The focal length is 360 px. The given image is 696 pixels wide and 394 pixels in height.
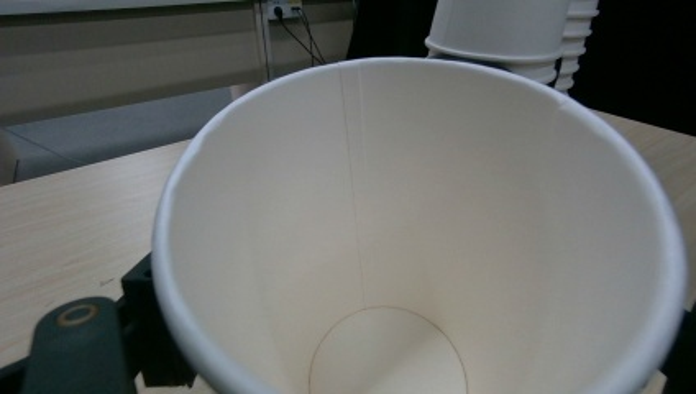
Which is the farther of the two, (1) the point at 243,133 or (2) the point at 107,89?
(2) the point at 107,89

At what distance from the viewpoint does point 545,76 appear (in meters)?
0.221

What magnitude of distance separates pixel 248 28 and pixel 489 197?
65.83 inches

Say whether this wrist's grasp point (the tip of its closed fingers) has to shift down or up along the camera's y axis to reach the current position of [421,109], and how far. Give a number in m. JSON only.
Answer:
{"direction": "up", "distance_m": 0.033}

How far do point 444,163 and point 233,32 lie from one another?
1.637 m

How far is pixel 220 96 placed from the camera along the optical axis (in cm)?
209.1

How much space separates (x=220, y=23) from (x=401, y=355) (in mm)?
1617

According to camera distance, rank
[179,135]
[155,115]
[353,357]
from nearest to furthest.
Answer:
[353,357]
[179,135]
[155,115]

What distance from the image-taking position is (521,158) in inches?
3.64

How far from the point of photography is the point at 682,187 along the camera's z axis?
0.336m

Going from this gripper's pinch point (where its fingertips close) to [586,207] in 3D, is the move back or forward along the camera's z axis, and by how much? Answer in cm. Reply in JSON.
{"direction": "back", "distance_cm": 3.7}

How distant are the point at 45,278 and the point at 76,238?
42 mm

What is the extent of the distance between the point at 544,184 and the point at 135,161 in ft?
1.334

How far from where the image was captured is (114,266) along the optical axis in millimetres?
252

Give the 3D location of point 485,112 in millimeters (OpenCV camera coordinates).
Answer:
(37, -23, 96)

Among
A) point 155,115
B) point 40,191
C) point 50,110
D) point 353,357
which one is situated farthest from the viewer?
point 155,115

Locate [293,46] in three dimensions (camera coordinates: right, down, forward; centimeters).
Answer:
(-26.4, -72.3, 170.5)

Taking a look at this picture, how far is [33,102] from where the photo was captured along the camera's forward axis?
4.132 ft

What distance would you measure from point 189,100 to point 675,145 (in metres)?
2.151

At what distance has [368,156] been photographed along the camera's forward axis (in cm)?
11.5

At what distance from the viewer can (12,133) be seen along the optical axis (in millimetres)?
1659

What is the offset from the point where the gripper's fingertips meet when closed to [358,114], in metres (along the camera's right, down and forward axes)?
(-0.006, -0.032, -0.009)

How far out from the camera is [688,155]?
39.2 cm

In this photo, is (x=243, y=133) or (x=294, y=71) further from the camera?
(x=294, y=71)

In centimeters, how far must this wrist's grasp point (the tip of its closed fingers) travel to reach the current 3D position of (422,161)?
2.4

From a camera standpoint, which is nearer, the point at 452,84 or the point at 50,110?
the point at 452,84

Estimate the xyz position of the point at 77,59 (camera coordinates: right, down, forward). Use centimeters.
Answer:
(-95.8, -48.8, 125.2)
